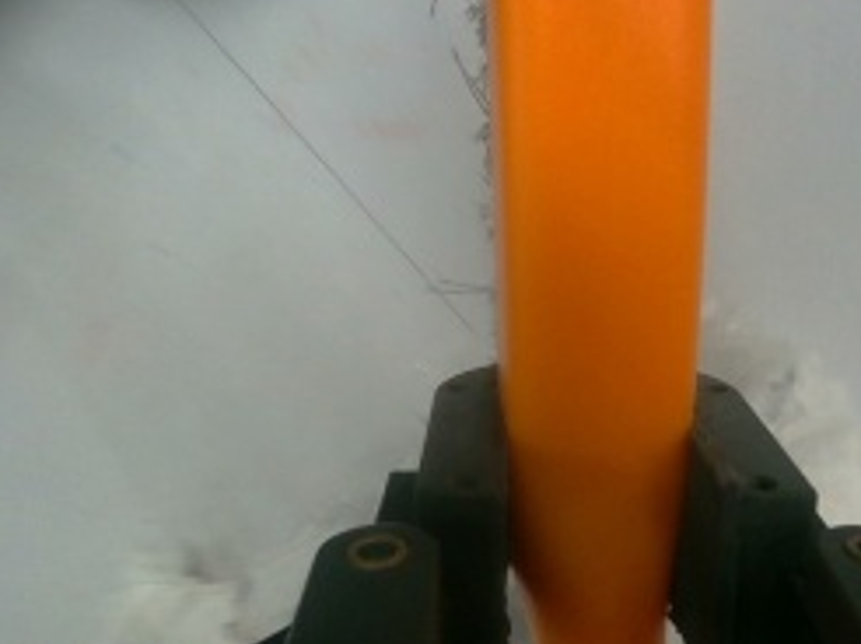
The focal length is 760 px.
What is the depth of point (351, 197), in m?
0.201
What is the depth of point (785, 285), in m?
0.168
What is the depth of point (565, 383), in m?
0.084
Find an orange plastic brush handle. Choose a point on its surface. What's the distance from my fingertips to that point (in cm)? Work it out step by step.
Where the fingertips would meet: at (573, 432), depth: about 11.2 cm
Orange plastic brush handle: at (600, 29), depth: about 7.5 cm
Ahead = object depth - fingertip depth = 7.5 - 11.2 = -3.7 cm
Right of the fingertips: about 0.0 cm
Down from the fingertips: about -4.2 cm
Total distance = sqrt(ahead^2 + right^2 + down^2) = sqrt((-3.7)^2 + 0.0^2 + (-4.2)^2) = 5.6 cm
